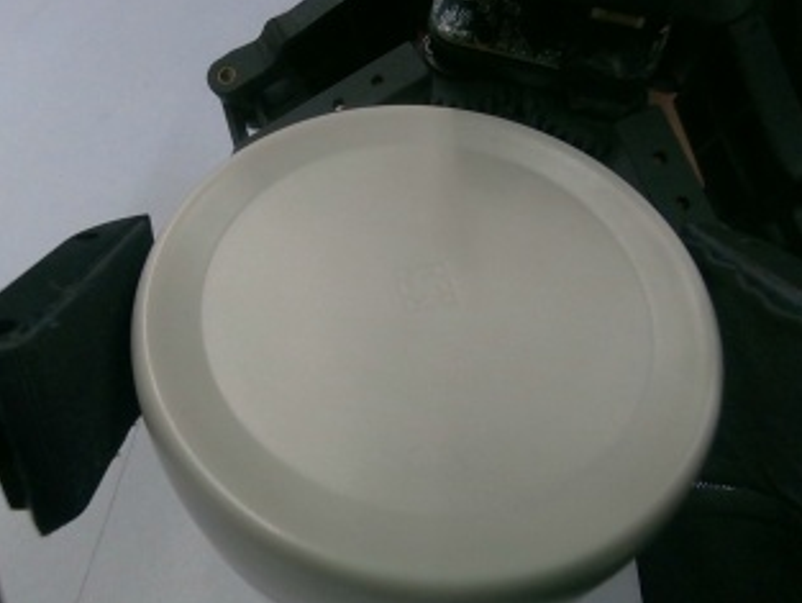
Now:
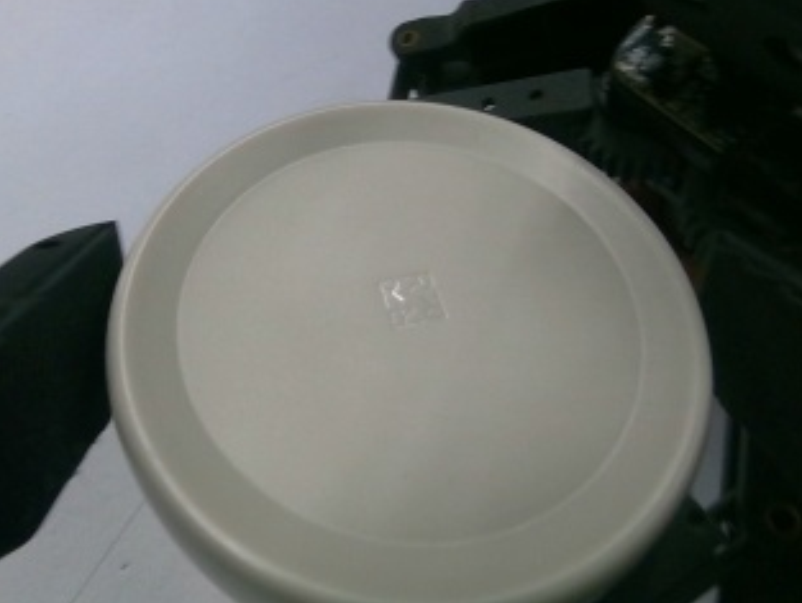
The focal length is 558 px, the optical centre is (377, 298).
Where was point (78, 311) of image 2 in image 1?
on the gripper
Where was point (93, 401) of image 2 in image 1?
on the gripper
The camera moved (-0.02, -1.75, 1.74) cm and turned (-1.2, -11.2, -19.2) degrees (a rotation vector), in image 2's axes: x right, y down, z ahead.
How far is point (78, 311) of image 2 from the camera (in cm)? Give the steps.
Match in image 1: it moves with the camera, so can't triangulate
Depth ≈ 7.3 cm
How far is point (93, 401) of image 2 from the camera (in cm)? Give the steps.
Match in image 1: it moves with the camera, so can't triangulate
Depth ≈ 7.7 cm
